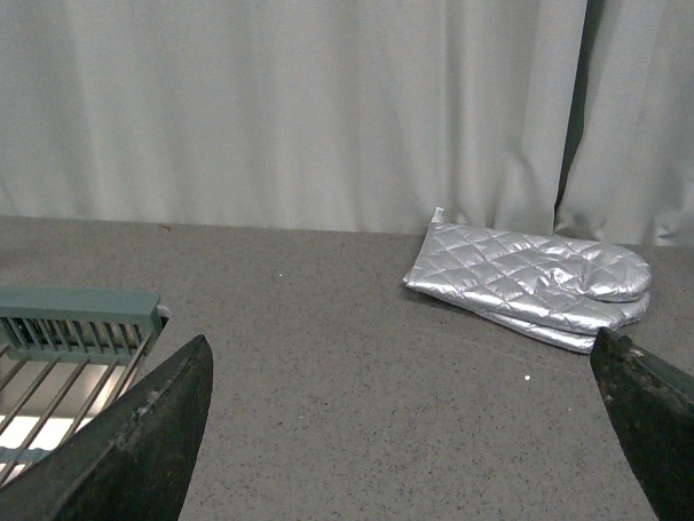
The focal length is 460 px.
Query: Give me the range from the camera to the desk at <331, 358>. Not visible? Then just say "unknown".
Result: Roughly 44.9 cm
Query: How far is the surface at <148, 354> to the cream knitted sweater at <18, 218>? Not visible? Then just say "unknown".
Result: unknown
